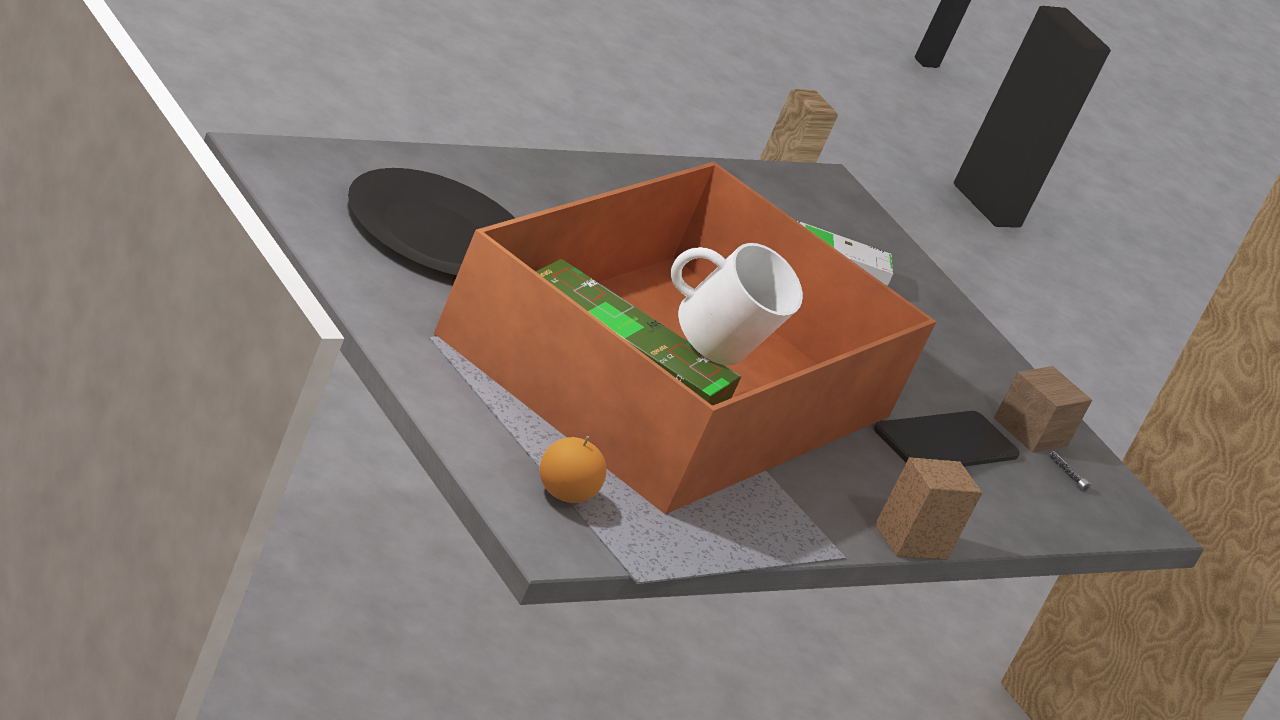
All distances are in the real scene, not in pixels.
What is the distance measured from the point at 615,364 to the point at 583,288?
0.534 ft

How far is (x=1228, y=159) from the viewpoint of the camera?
6581mm

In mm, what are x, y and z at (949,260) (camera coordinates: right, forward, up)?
(558, 5664, 179)

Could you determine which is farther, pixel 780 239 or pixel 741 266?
pixel 780 239

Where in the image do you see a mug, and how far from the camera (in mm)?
(736, 301), 2940 mm

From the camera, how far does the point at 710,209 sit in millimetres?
3266

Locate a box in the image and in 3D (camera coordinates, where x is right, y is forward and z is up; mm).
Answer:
(928, 508), at (271, 2954, -140)

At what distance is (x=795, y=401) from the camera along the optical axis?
2.970 m

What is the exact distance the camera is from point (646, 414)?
2.871 m

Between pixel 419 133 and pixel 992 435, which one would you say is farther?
pixel 419 133

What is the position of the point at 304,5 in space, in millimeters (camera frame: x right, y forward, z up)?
(-593, 5549, 627)

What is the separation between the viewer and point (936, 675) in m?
4.498

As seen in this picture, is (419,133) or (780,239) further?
(419,133)

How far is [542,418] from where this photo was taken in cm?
294.3

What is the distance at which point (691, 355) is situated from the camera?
2991mm

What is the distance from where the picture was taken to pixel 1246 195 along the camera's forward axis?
6.451 metres

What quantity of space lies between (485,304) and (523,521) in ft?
0.851

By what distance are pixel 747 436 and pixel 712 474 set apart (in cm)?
4.9

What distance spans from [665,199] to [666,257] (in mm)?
102
